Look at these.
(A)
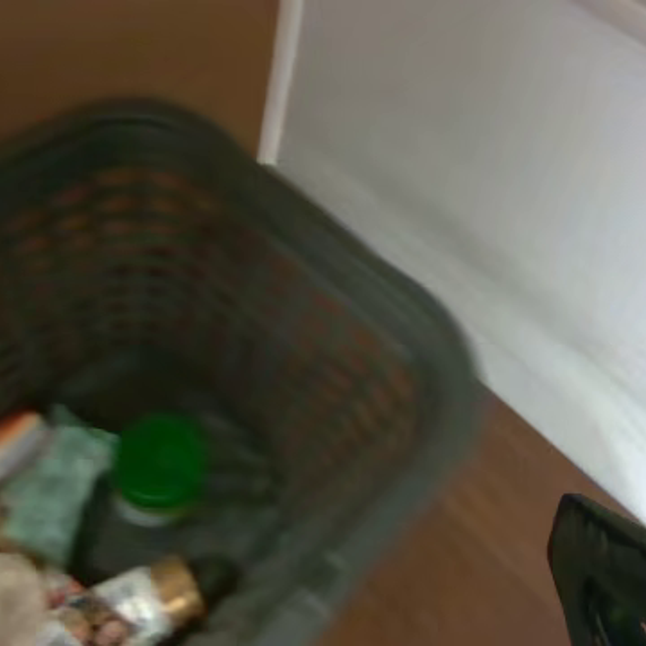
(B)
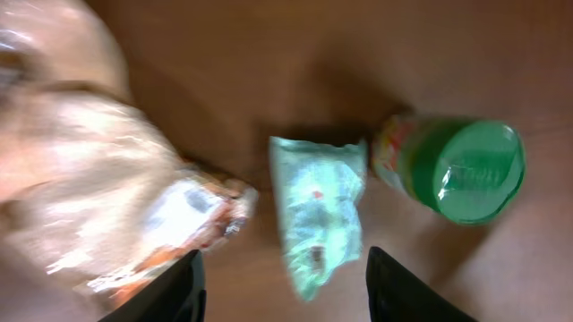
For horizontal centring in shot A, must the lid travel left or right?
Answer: right
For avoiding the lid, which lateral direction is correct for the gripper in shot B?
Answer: left
